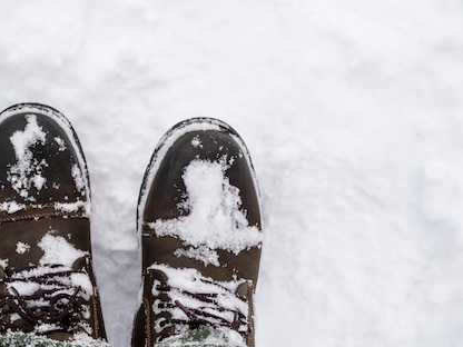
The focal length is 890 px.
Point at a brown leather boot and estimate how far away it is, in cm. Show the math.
Location: (198, 236)
Endpoints: (187, 329), (209, 118)
Apparent size = √((209 − 187)² + (329 − 118)²) = 212 px
True size ≈ 19.0 cm
Distance = focal length × true size ÷ apparent size = 890 × 19.0 ÷ 212 = 79.8 cm
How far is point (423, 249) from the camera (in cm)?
79.0
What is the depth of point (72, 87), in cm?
78.3
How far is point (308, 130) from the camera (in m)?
0.79
